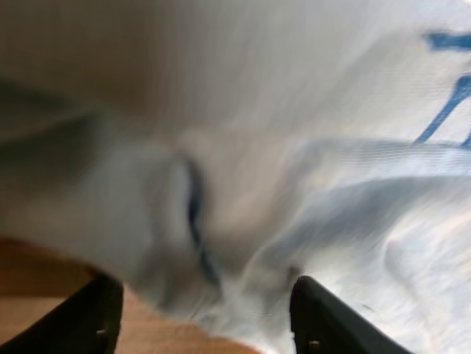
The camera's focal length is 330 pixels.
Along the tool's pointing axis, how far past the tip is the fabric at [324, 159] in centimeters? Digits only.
1.8
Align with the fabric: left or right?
right
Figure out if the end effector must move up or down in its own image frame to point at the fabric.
up
